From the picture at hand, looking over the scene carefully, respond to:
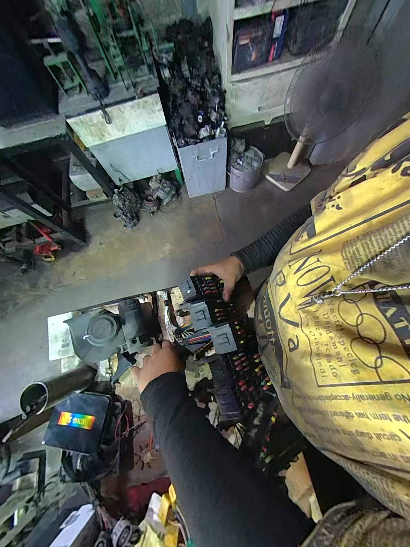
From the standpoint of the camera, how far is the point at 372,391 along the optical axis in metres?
0.14

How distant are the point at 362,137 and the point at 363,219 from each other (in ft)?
5.78

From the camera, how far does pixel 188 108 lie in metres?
1.05

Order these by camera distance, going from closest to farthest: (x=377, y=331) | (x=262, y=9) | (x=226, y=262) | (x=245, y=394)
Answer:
(x=377, y=331) < (x=245, y=394) < (x=226, y=262) < (x=262, y=9)

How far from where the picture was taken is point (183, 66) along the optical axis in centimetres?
96.2

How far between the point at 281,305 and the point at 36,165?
1.56 meters

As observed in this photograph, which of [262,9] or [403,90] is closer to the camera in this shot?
[262,9]

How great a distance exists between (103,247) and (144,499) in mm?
1481

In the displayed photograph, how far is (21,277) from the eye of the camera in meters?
1.49

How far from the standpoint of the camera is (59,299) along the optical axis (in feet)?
4.53

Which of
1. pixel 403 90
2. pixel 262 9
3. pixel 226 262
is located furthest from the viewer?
pixel 403 90

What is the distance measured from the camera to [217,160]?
1.25 metres

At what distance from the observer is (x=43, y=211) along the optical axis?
1361mm

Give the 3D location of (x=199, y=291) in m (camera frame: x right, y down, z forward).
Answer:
(-0.010, 0.033, 0.336)

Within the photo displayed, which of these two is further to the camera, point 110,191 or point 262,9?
point 110,191

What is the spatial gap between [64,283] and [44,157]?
2.772 ft

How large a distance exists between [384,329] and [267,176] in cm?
159.9

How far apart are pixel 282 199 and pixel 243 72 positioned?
792 millimetres

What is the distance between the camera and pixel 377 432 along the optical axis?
136 millimetres

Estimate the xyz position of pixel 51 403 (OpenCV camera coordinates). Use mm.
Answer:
(-273, 231, 327)

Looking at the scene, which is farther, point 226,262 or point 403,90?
point 403,90

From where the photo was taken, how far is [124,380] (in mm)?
425

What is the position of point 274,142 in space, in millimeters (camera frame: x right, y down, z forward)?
(526, -990, 1396)
